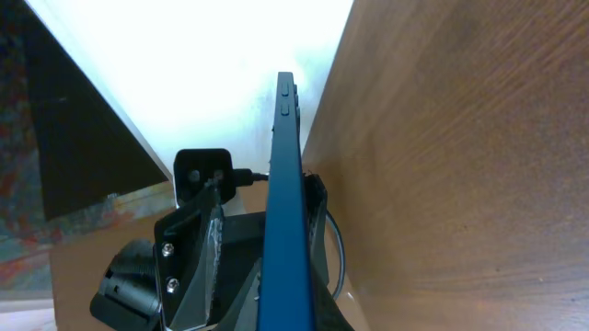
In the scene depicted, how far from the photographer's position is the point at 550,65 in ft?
0.728

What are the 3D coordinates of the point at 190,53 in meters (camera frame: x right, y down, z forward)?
(-0.142, -0.155, 0.415)

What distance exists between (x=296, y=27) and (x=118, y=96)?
0.932 ft

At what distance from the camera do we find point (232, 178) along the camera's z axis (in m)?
0.240

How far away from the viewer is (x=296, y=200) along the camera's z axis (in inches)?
3.37

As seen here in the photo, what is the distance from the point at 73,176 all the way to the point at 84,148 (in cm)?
13.3

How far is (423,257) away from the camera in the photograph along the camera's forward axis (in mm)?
456

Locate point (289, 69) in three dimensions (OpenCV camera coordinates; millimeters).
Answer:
(-4, -168, 527)

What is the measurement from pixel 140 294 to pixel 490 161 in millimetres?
343

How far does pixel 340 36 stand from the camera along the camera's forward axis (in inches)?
19.52

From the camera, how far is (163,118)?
526 millimetres

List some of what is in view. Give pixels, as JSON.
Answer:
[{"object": "phone", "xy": [287, 175]}]

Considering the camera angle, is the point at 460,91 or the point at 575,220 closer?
the point at 575,220

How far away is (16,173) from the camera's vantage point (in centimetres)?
113.0

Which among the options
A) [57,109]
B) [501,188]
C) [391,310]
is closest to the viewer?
[501,188]

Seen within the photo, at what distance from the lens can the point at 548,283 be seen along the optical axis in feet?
0.901

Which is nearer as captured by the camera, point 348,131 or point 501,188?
point 501,188

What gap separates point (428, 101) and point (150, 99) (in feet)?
1.326
